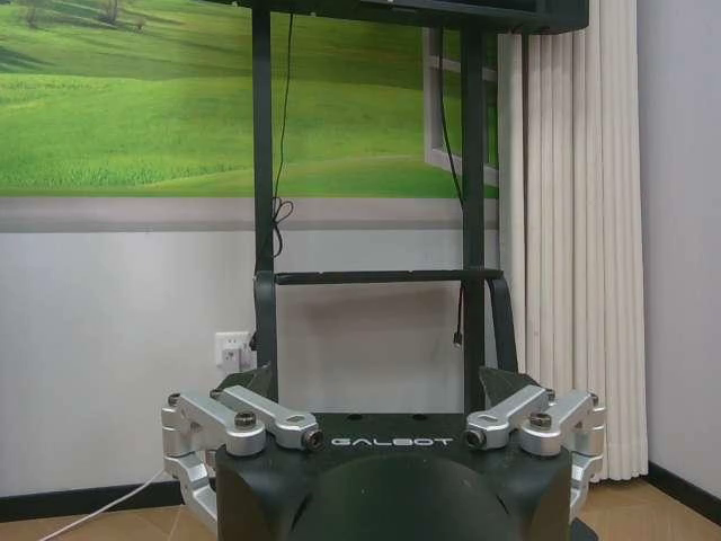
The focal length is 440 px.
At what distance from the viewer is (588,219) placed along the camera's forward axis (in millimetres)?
1130

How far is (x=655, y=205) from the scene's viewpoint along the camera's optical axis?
114.8 cm

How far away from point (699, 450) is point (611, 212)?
2.029 ft

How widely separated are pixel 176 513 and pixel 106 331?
47.7 cm

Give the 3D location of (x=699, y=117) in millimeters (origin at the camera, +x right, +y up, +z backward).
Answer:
(813, 365, -1028)

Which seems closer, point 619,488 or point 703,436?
point 703,436

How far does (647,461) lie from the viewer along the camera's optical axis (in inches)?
46.85

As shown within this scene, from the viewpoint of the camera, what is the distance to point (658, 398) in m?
1.162

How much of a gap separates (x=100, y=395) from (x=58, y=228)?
0.419m

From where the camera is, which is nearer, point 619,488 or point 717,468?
point 717,468

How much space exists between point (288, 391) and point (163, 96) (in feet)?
2.660

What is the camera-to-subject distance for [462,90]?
1122 millimetres

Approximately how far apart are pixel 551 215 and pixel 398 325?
0.486m

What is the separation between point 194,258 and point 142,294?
153 millimetres

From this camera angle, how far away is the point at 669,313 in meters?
1.118

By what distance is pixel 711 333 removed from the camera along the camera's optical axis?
1017 millimetres

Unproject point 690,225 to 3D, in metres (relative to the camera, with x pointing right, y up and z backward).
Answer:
(0.817, 0.113, -1.059)

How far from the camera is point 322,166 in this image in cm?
115.4

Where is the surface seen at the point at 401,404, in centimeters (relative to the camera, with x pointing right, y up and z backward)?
(13.1, -36.3, -121.4)

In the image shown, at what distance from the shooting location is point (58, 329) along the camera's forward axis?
1058mm
